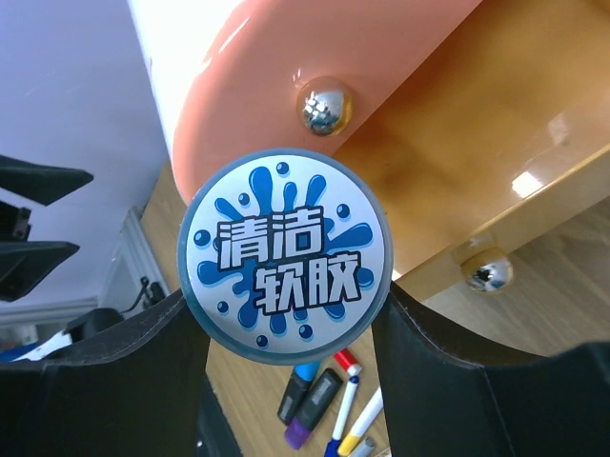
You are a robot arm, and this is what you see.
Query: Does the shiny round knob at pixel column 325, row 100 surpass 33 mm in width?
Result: no
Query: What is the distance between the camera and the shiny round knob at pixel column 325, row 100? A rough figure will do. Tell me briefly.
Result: About 147 mm.
